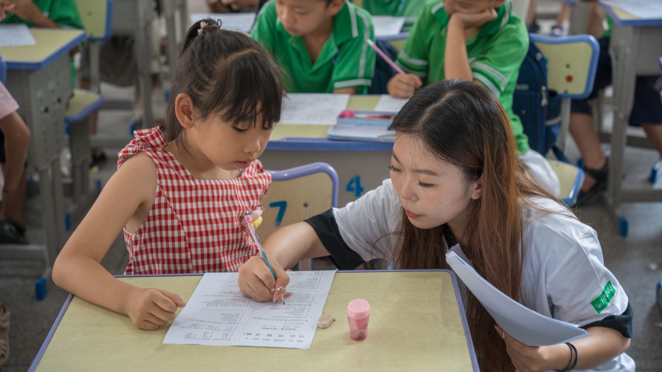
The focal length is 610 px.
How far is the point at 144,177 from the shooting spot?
122 cm

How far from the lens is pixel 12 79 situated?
7.04 ft

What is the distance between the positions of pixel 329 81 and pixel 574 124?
1.42m

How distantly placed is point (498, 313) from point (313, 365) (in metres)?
0.30

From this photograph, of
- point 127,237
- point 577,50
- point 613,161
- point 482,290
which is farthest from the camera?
point 613,161

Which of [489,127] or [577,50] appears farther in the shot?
[577,50]

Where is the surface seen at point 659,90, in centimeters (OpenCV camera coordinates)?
(146, -42, 270)

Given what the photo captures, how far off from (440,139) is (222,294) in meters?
0.47

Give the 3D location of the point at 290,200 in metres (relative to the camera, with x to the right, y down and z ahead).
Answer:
(-0.10, 0.04, 1.52)

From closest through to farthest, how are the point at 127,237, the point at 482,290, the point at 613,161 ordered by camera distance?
the point at 482,290 < the point at 127,237 < the point at 613,161

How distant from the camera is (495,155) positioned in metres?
1.09

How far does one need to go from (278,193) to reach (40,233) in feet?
5.65

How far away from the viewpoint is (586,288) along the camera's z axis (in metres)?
1.05

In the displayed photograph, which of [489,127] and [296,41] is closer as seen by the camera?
[489,127]

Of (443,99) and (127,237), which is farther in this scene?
(127,237)

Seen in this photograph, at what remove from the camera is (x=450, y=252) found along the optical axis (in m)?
0.89

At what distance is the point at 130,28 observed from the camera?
3.45 metres

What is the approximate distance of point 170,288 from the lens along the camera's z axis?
3.58 feet

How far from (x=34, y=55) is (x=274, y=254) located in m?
1.50

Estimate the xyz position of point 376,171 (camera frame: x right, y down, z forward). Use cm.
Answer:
(14, -5, 189)

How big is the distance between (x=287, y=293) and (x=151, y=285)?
25 centimetres

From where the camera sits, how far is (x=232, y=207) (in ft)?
4.47

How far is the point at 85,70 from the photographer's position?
3.77 metres
